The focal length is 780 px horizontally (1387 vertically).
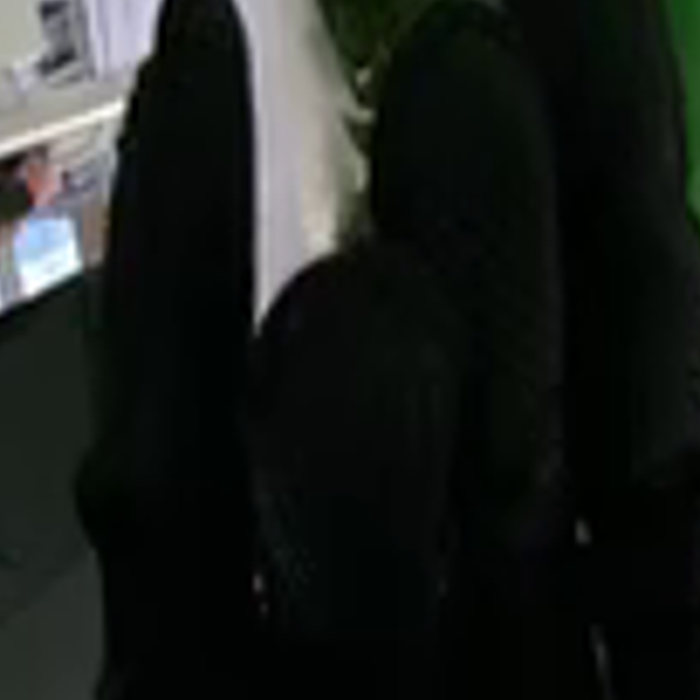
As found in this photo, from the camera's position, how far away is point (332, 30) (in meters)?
3.15

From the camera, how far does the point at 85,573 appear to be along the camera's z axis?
80.5 centimetres

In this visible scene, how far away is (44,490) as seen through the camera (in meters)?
0.78

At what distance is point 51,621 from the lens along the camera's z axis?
2.563ft

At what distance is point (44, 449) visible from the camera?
783mm

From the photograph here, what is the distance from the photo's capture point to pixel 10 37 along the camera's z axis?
202.0 cm
